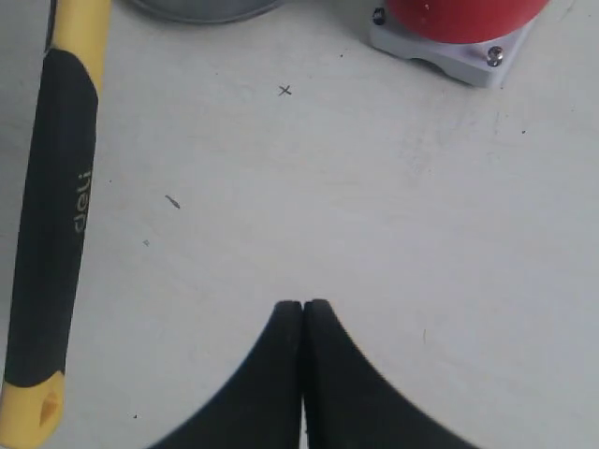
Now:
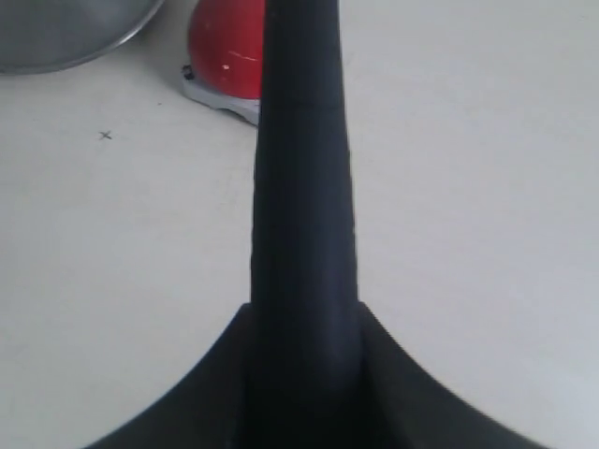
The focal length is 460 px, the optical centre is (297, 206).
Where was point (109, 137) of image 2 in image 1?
[289, 92]
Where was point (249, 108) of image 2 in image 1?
[448, 56]
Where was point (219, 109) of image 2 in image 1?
[410, 60]
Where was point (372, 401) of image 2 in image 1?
on the gripper
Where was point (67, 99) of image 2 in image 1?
[248, 53]
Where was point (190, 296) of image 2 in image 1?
[366, 270]
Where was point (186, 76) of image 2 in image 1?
[376, 21]
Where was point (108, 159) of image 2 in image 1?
[285, 116]
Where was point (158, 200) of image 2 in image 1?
[336, 162]
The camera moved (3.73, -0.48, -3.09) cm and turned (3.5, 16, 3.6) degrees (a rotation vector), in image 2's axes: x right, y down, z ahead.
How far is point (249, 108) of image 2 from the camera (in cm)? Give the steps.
In image 1: (448, 56)
Lens distortion: small
Without the rotation = (448, 56) rotated by (-3.5, -16, -3.6) degrees = (305, 88)
Shift in x = 305 - 249 = 56 px
Pixels from centre = 305 - 297 = 8 px
Depth = (focal length * move right - pixels from centre * move ahead) / shift = (460 * 3.73 - 8 * (-3.09)) / 56 = (1715.8 - (-24.72)) / 56 = 1740.52 / 56 = 31.1 cm
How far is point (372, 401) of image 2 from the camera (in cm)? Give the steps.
In image 1: it moves with the camera, so can't triangulate
Estimated depth ~ 7.8 cm
